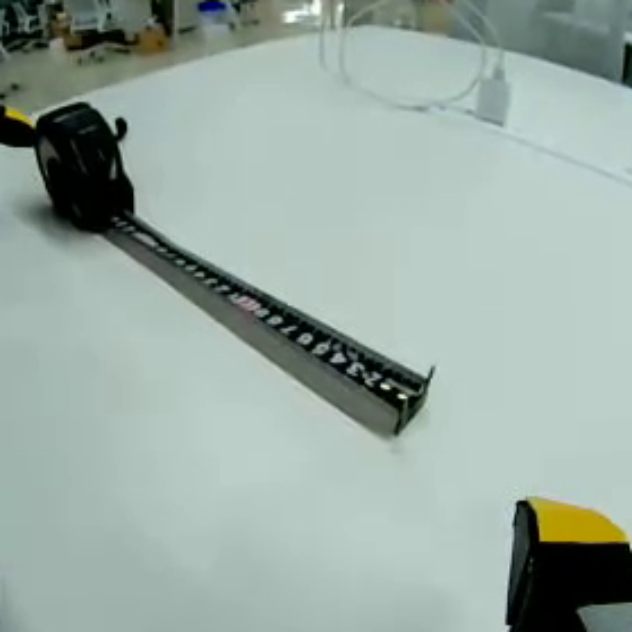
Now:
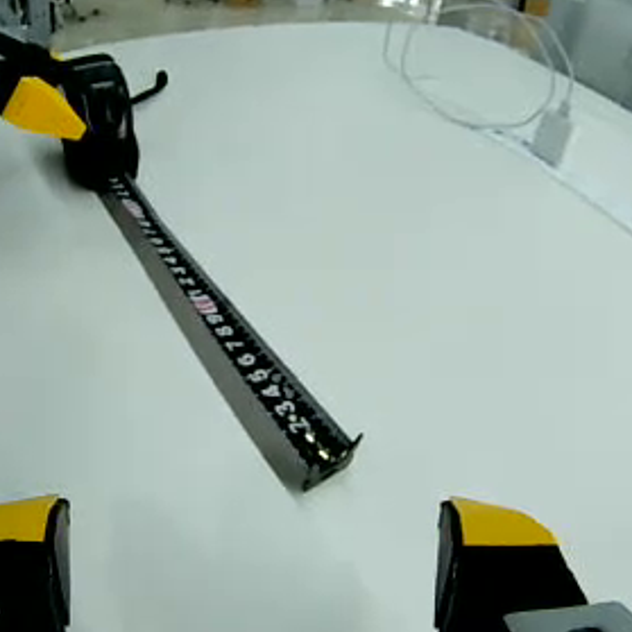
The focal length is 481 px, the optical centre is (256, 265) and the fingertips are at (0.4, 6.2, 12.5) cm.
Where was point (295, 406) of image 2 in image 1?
[364, 365]
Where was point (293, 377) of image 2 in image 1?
[352, 341]
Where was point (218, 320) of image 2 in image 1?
[265, 313]
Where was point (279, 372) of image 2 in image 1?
[338, 341]
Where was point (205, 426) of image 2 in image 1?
[275, 407]
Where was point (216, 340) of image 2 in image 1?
[271, 330]
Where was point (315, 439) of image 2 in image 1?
[392, 386]
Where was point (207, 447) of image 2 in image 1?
[281, 424]
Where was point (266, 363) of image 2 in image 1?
[323, 337]
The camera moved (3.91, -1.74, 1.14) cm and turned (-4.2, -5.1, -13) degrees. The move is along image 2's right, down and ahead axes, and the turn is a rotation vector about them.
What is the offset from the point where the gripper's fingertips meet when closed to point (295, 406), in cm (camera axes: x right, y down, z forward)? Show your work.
Same point in image 1: (364, 365)
Lens distortion: small
With the camera's turn undone = (364, 365) rotated by (4.2, 5.1, 13) degrees = (386, 357)
Parallax in x = 386 - 295 = 91 px
Pixels from centre = 386 - 256 = 130 px
Depth = (focal length * move right - pixels from centre * move ahead) / parallax = (481 * 3.91 - 130 * 1.14) / 91 = (1880.71 - 148.2) / 91 = 1732.51 / 91 = 19.0 cm
Right of the camera ≈ 1.6 cm
Down from the camera ≈ 5.8 cm
Offset = (right, down, depth) - fingertips = (1.6, 5.8, 19.0) - (0.4, 6.2, 12.5) = (1.2, -0.4, 6.5) cm
Between the fingers? no
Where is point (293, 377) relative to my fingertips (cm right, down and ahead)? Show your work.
Same point in image 1: (352, 341)
Lens distortion: small
With the camera's turn undone = (352, 341) rotated by (4.2, 5.1, 13) degrees = (380, 331)
Parallax in x = 380 - 293 = 87 px
Pixels from centre = 380 - 256 = 124 px
Depth = (focal length * move right - pixels from centre * move ahead) / parallax = (481 * 3.91 - 124 * 1.14) / 87 = (1880.71 - 141.36) / 87 = 1739.35 / 87 = 20.0 cm
Right of the camera = (x - centre x) * depth / focal length = (293 - 256) * 20.0 / 481 = 1.5 cm
Down from the camera = (y - centre y) * depth / focal length = (377 - 265) * 20.0 / 481 = 4.7 cm
Offset = (right, down, depth) - fingertips = (1.5, 4.7, 20.0) - (0.4, 6.2, 12.5) = (1.1, -1.5, 7.5) cm
Between the fingers? no
